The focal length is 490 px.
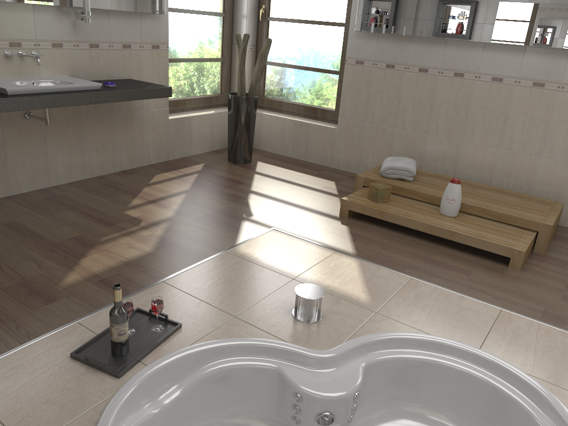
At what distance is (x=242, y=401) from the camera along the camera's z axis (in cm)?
216

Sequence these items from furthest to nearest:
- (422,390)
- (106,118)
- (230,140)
(230,140), (106,118), (422,390)

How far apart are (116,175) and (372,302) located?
259 centimetres

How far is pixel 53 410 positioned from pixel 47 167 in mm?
2466

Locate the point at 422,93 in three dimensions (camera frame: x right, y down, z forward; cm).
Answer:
(120, -103, 425)

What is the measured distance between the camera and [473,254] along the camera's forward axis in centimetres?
324

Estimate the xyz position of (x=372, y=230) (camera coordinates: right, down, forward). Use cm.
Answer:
(63, 12, 348)

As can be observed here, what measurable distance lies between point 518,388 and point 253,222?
6.38 ft

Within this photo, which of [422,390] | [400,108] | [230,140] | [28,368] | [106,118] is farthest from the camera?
[230,140]

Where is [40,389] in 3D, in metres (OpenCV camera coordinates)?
(-0.89, 0.64, 1.79)

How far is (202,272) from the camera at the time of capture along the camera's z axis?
271 cm

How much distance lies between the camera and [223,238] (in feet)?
10.3

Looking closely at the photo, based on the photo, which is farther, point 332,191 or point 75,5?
point 332,191

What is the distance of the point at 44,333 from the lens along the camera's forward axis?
210 cm

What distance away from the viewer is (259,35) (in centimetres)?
525

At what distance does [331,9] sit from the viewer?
15.5 feet

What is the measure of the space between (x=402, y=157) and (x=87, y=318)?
2.93m

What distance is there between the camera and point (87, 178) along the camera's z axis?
403 centimetres

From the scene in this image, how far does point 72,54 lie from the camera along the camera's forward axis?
11.9 feet

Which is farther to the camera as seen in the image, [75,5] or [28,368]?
[75,5]

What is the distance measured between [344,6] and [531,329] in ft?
11.2

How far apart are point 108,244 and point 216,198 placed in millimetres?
1070

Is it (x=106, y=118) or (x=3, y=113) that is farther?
(x=106, y=118)
